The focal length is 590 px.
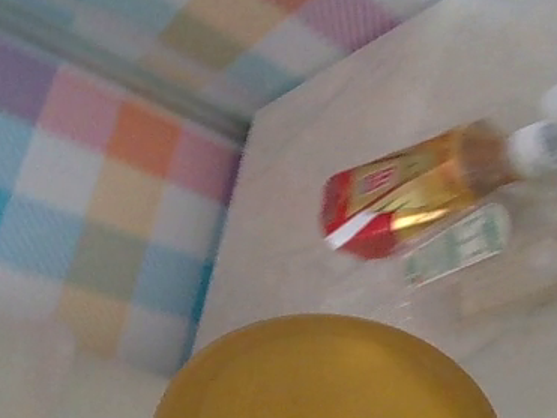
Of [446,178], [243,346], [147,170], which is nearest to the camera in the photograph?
[243,346]

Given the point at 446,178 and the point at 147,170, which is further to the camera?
the point at 147,170

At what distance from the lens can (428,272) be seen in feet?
1.135

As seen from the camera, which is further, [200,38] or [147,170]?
[147,170]

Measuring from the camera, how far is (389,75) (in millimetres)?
580

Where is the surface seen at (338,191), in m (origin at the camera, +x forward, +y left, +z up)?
(0.451, -0.046, 0.012)

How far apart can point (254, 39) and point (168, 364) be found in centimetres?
42.7

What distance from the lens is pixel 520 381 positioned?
33.2cm

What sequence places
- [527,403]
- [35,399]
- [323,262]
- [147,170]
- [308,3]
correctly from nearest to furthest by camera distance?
[527,403]
[35,399]
[323,262]
[308,3]
[147,170]

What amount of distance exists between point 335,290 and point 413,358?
44.9 cm

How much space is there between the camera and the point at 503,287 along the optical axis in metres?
0.367

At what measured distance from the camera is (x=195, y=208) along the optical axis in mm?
844

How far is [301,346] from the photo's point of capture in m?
0.078

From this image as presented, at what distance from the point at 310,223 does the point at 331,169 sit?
59mm

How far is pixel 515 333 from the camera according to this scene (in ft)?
1.141

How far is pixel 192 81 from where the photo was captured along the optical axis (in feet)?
2.690

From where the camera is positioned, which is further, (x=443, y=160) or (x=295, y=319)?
(x=443, y=160)

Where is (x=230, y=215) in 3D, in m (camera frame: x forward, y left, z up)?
(0.782, 0.062, -0.010)

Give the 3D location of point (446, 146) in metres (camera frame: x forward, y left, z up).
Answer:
(0.367, -0.105, 0.038)

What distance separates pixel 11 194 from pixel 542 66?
0.595m

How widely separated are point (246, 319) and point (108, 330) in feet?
0.700

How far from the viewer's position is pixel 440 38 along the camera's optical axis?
52.8cm

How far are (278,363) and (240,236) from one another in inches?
25.85
